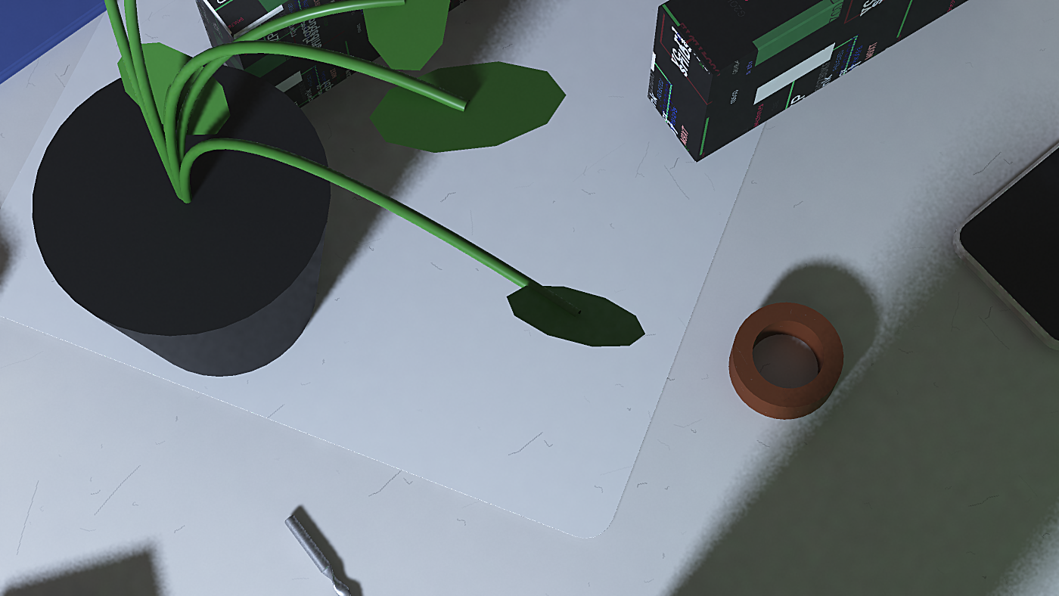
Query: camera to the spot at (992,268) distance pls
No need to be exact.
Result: 845 millimeters
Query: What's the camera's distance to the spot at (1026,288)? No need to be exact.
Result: 841 millimeters
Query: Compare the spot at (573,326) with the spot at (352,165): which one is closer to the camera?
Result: the spot at (573,326)
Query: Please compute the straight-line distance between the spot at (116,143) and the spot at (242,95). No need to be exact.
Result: 55 millimeters
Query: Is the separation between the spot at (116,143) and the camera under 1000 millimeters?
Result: yes
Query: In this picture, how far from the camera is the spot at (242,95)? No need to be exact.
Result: 764 millimeters
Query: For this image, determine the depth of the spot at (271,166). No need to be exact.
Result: 753 millimeters
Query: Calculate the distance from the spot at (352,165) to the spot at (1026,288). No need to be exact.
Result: 319 millimeters
